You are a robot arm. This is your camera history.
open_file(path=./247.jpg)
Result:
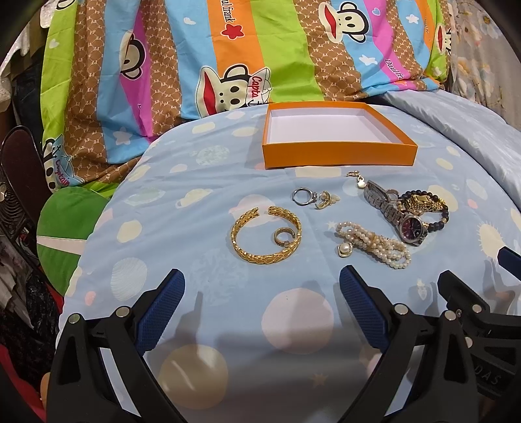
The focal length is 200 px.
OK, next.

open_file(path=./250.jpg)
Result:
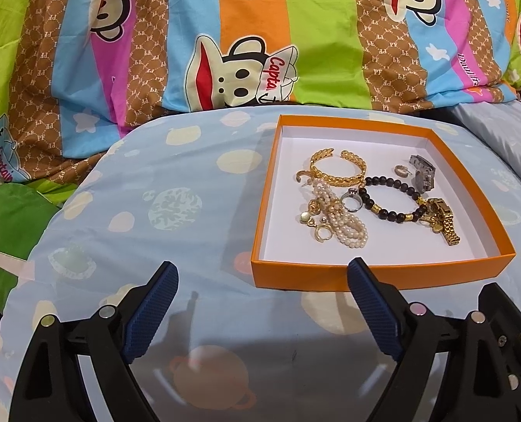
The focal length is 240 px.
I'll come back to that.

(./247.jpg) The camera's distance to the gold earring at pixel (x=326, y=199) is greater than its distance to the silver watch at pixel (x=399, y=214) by 1.7 inches.
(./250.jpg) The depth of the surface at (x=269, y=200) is 7.3 inches.
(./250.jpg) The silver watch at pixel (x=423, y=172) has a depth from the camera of 7.5 inches.
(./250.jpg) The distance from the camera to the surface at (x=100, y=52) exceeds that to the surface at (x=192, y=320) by 8.8 inches.
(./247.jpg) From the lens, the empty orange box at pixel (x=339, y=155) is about 8.6 inches away.
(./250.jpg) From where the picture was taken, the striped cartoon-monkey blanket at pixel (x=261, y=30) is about 13.7 inches away.
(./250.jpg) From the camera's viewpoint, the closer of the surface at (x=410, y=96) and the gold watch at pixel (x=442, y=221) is the gold watch at pixel (x=442, y=221).
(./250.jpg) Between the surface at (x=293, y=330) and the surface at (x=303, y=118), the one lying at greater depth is the surface at (x=303, y=118).
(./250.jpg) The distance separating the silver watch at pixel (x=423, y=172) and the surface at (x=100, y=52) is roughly 25.1 inches.
